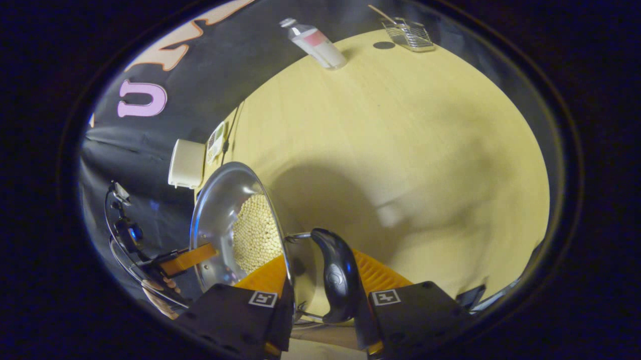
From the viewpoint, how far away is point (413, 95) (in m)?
0.200

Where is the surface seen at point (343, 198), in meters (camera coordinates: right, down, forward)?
(0.036, 0.032, 0.243)

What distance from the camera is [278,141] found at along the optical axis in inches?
13.42

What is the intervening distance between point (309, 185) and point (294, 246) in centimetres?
17.1

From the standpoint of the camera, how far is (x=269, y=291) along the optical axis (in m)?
0.072

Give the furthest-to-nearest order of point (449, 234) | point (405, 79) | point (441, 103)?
point (405, 79), point (441, 103), point (449, 234)

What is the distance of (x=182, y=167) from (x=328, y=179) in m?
0.647

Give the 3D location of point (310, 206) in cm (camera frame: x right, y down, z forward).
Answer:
(-1.7, 5.2, 27.2)

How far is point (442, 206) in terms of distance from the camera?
16.6 centimetres

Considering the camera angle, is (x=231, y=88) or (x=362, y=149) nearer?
(x=362, y=149)

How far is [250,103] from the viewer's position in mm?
460

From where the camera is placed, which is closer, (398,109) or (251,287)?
(251,287)

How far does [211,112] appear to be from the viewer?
1.517 feet

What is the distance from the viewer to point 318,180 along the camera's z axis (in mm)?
272

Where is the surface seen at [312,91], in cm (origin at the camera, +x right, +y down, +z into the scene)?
(-1.8, -22.6, 31.6)

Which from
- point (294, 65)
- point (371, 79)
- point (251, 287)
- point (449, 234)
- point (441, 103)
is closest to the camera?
point (251, 287)

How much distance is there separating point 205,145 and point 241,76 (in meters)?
0.442

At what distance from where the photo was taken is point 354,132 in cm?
24.9

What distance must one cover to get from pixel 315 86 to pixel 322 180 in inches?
9.77

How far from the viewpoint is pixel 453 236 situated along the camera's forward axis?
148mm

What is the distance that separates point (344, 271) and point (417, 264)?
0.162m

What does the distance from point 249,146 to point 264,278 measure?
402 mm

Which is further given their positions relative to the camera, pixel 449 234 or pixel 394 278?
pixel 449 234
